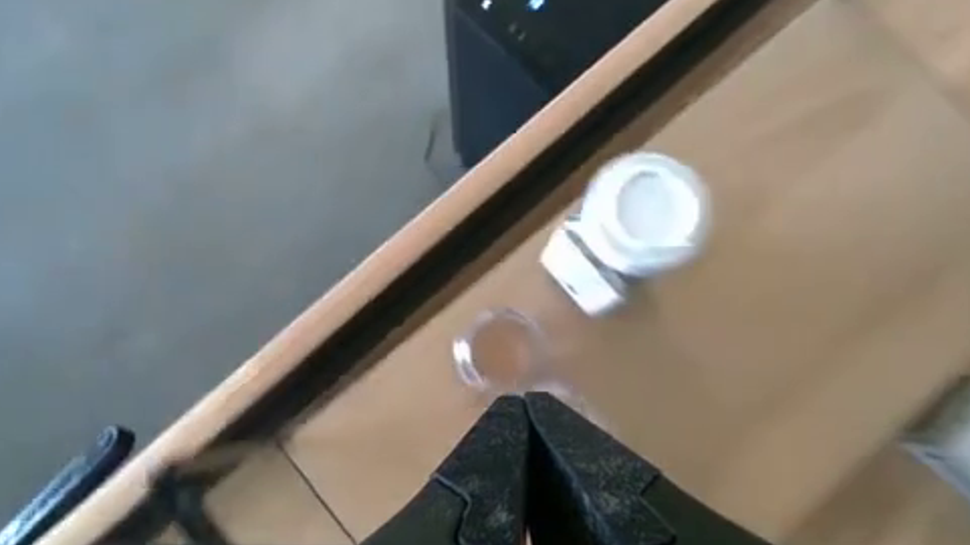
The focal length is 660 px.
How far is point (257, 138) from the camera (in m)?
1.31
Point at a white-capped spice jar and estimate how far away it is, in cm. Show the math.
Position in the image: (634, 235)
Endpoints: (588, 190), (668, 270)
Apparent span = sqrt((668 - 588)^2 + (270 - 190)^2) = 113 px
Real span ≈ 4.2 cm
Depth = focal length * real span / apparent span = 660 * 4.2 / 113 = 24.5 cm
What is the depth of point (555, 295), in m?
0.35
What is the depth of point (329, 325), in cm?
37.6
